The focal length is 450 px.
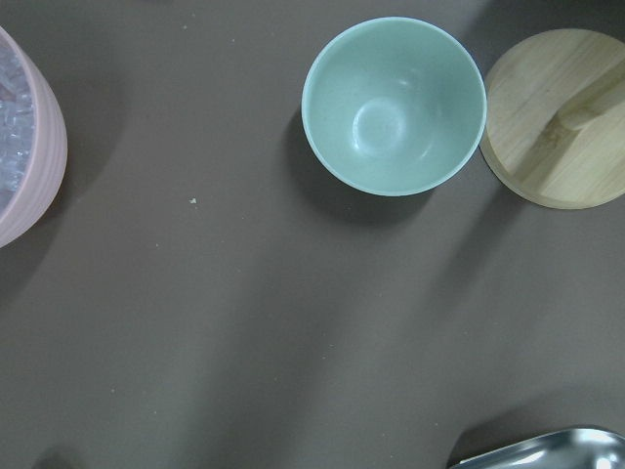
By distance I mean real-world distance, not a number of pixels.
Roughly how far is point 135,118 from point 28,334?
0.21 meters

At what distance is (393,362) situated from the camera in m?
0.37

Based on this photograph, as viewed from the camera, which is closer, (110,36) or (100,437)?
(100,437)

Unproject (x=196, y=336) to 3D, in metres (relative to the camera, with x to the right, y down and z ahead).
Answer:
(-0.099, 0.088, 0.383)

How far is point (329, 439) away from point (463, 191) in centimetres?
23.3

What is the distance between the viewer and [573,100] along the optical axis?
342 millimetres

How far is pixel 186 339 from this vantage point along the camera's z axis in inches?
15.08

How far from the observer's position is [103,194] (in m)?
0.40

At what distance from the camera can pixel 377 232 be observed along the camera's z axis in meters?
0.38

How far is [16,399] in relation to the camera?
1.272ft

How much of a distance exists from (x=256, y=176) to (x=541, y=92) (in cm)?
24.7

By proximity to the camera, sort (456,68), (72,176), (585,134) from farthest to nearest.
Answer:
(72,176) → (585,134) → (456,68)

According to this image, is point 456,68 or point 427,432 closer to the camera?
point 456,68

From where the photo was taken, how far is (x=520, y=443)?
34.9 cm

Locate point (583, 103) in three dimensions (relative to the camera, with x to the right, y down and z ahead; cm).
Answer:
(19.8, -9.5, 33.0)

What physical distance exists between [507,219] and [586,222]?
6.4 cm

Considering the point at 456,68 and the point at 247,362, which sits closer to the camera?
the point at 456,68

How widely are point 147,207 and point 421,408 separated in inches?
11.27

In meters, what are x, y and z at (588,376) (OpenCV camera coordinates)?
(0.221, 0.116, 0.362)

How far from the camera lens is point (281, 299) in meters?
0.38

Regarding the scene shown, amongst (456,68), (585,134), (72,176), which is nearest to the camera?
(456,68)

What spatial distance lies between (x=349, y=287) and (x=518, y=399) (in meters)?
0.16

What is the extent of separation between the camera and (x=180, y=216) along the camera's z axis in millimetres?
391
